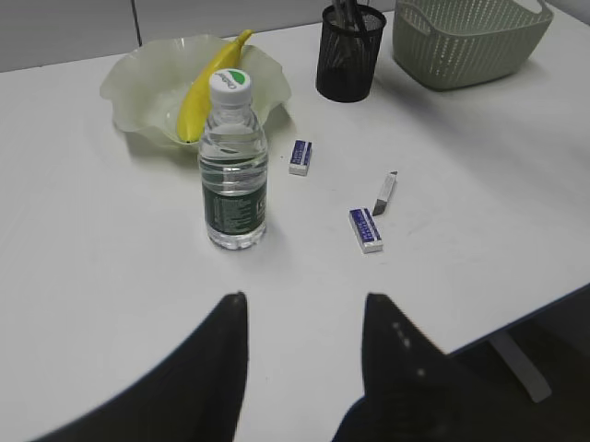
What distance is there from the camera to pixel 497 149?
573mm

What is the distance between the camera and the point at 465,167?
54.6 centimetres

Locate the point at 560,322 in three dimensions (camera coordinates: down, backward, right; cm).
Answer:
(32.4, -124.0, 71.9)

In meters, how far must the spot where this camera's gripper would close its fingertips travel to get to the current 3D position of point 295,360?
0.266

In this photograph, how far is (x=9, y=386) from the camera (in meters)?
0.340

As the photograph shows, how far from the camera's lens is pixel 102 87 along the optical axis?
1.697 feet

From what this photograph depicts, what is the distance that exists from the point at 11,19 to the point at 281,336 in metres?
0.518

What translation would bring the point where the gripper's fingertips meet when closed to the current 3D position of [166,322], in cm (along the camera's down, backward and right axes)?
(6.9, -26.2, -11.1)

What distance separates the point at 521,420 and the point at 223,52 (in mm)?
564

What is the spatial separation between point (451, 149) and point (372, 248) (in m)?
0.202

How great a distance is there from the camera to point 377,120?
59.7cm

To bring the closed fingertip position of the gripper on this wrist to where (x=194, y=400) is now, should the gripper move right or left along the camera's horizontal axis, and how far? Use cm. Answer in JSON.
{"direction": "left", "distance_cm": 1.8}

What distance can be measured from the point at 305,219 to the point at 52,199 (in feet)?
0.851

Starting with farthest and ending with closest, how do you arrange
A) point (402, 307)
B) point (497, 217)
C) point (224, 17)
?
point (224, 17)
point (497, 217)
point (402, 307)

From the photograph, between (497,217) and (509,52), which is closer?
(497,217)

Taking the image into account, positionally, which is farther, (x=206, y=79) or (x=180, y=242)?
(x=206, y=79)

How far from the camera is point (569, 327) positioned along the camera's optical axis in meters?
1.231

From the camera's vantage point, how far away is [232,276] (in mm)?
418

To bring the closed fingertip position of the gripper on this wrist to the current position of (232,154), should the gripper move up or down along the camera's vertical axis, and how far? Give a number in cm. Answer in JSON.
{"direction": "up", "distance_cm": 7.0}

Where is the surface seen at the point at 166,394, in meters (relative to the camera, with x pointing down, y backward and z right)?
(0.031, -0.073, -0.021)

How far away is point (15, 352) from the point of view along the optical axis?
35.8 centimetres

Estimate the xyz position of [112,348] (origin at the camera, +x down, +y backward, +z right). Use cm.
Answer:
(11.6, -36.5, -14.6)

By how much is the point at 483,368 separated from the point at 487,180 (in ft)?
2.583

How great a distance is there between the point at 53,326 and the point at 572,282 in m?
0.470

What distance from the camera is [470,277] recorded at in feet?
1.433

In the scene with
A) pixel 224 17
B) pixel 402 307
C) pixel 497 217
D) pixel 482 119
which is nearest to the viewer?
pixel 402 307
